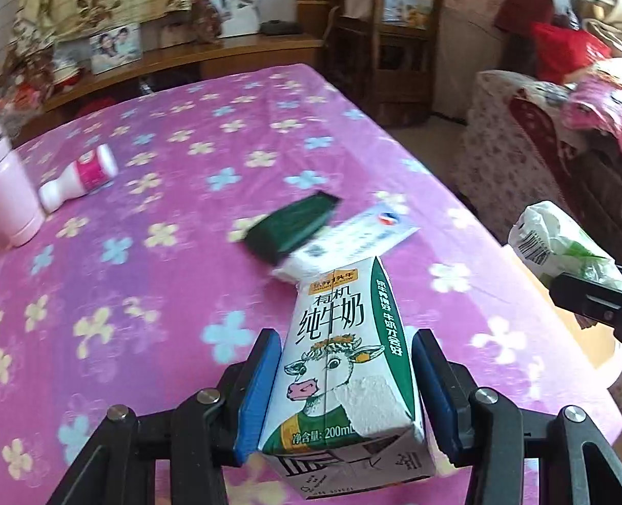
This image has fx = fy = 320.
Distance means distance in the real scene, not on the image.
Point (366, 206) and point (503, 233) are seventy-six centimetres apart.
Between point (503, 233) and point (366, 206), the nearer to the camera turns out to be point (366, 206).
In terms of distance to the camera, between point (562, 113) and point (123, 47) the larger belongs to point (123, 47).
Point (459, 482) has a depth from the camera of fourteen centimetres.
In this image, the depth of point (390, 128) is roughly one hundred forty centimetres.
